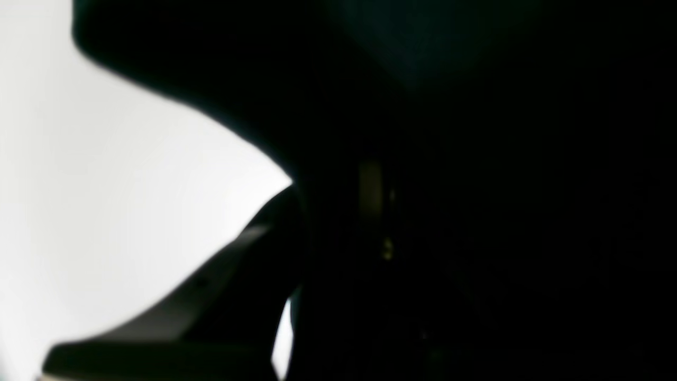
Point (73, 190) — depth? Use centimetres. Roughly is fine. Just the number. 15
If I'm looking through this camera, how far away is point (59, 306)? Use centimetres. Roughly is fine. Just the number. 18
How far does point (45, 149) lie from the point of view of this shot? Use centimetres. Roughly is fine. Just the number. 15
What's the straight distance from point (137, 189) over to point (145, 270)? Use centimetres. Roughly is fine. Just the number. 4
